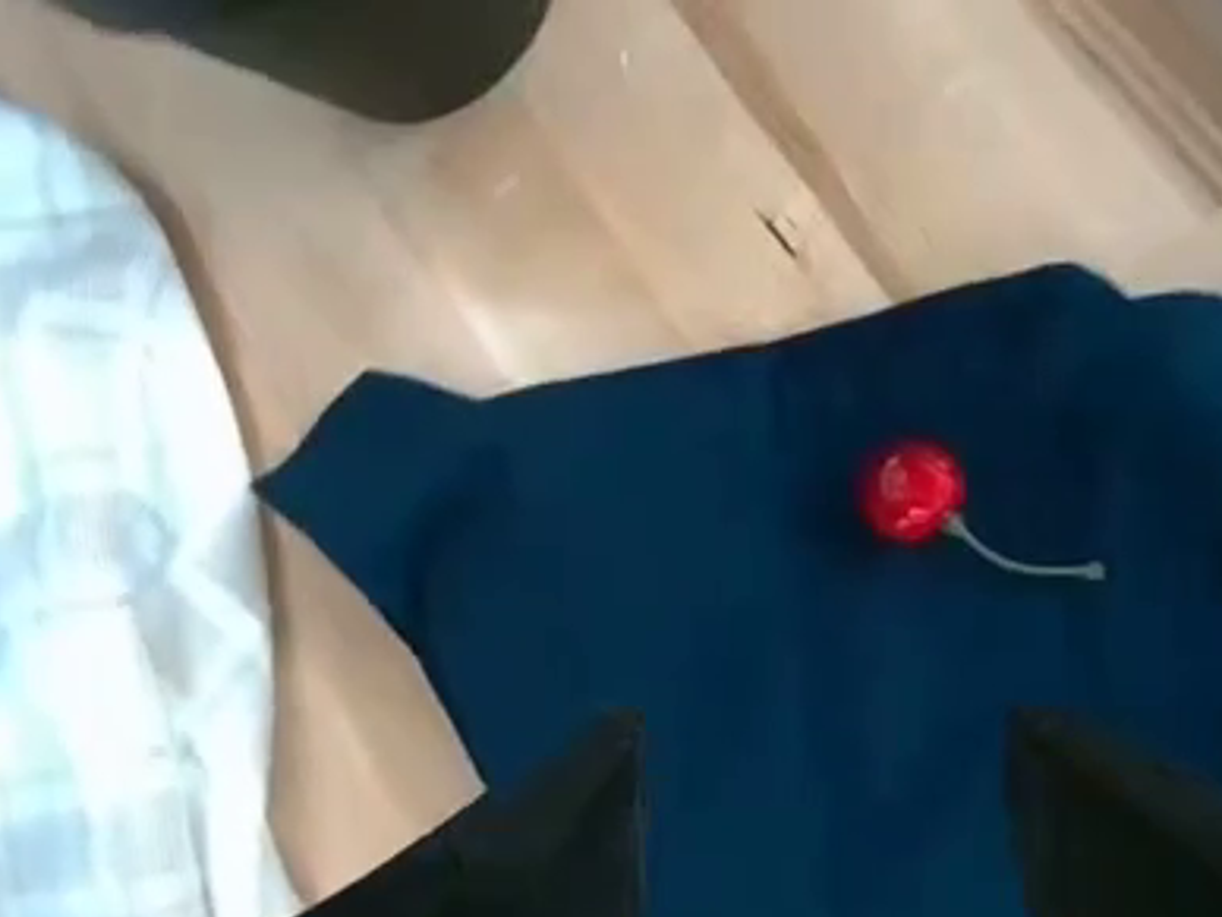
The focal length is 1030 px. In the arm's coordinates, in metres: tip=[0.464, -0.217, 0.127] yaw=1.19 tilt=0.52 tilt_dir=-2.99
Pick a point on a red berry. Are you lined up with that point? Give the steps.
Red berry: at (905, 493)
Where the gripper would land: (943, 697)
Gap right in the picture ≈ -0.006 m
Gap up in the picture ≈ 0.043 m
Picture right, in the arm's axes = (cos(yaw), sin(yaw)) = (cos(1.19), sin(1.19)) = (0.372, 0.928)
Picture up, in the arm's axes = (-sin(yaw), cos(yaw)) = (-0.928, 0.372)
Move = gap right × picture right + gap up × picture up = -0.006 × (0.372, 0.928) + 0.043 × (-0.928, 0.372) = (-0.042, 0.010) m
New position = tip + move = (0.464, -0.217) + (-0.042, 0.010) = (0.422, -0.207) m
Length of the move = √((-0.042)² + 0.010²) = 0.043 m
Lined up (within 0.02 m)? 0.043 ≥ 0.02, so no
